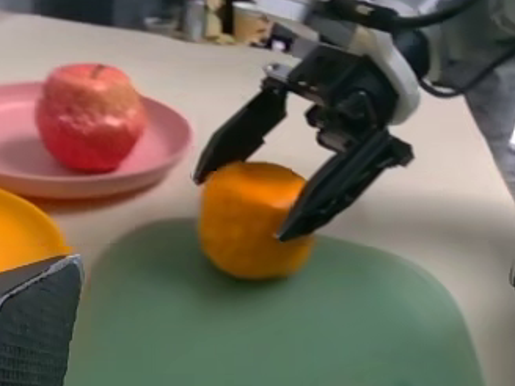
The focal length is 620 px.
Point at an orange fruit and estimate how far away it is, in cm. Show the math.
Position in the image: (247, 201)
Opposite edges: (256, 163), (256, 278)
Apparent span = 278 − 163 = 115 px
Physical span ≈ 6.4 cm
Depth = focal length × physical span ÷ apparent span = 620 × 6.4 ÷ 115 = 34.5 cm
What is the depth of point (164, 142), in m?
0.494
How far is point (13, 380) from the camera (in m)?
0.074
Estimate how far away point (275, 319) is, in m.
0.327
